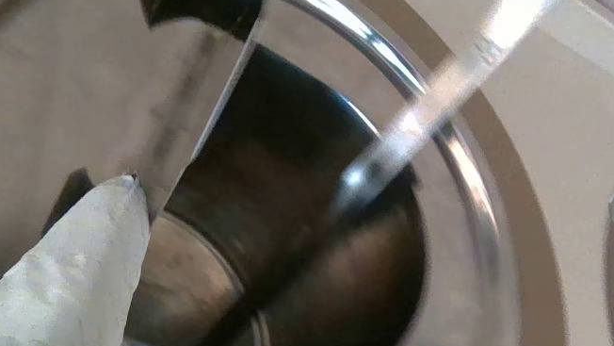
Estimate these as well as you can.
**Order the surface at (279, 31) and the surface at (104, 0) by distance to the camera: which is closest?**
The surface at (104, 0).

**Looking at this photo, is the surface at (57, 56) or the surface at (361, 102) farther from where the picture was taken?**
The surface at (361, 102).

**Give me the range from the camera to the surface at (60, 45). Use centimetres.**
22.3 cm.

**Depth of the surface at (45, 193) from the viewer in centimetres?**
19.6 cm.

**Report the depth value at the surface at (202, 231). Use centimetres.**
26.8 cm.

